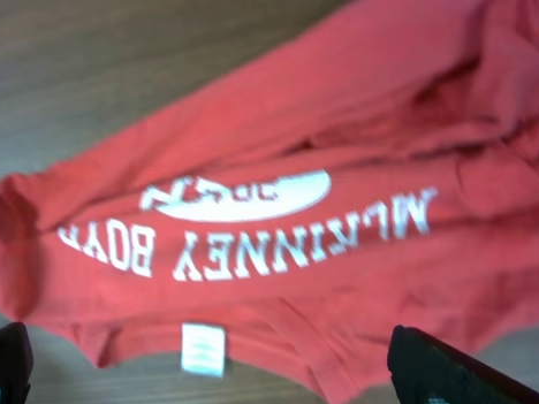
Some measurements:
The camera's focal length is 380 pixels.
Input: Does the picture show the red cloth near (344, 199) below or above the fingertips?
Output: In the picture, the red cloth near (344, 199) is above the fingertips.
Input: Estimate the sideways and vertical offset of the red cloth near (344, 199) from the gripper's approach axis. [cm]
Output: It's 9.3 cm to the right and 3.9 cm down in the gripper's frame.
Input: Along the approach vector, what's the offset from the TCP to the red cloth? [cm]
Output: 18.1 cm or so.
